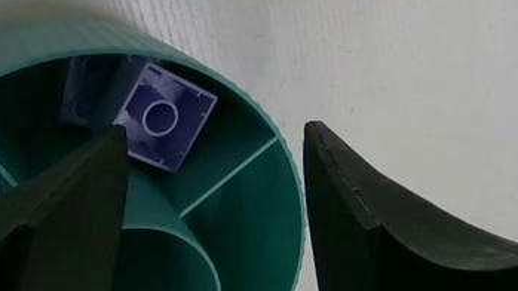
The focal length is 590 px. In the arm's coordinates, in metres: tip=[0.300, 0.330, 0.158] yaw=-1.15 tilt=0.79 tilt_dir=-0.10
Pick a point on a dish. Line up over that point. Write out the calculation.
Dish: at (257, 196)
Spot straight below the gripper: (144, 86)
Error right in the picture ~ 0.045 m
Error up in the picture ~ -0.052 m
Picture right, in the arm's axes = (cos(yaw), sin(yaw)) = (cos(-1.15), sin(-1.15)) = (0.408, -0.913)
Picture up, in the arm's axes = (-sin(yaw), cos(yaw)) = (0.913, 0.408)
Move = error right * picture right + error up * picture up = 0.045 * (0.408, -0.913) + (-0.052) * (0.913, 0.408) = (-0.029, -0.062) m
Target = tip + move = (0.300, 0.330) + (-0.029, -0.062) = (0.271, 0.268) m
Length of the move = sqrt((-0.029)**2 + (-0.062)**2) = 0.068 m
Lined up before moving (within 0.02 m)? 0.068 >= 0.02, so no
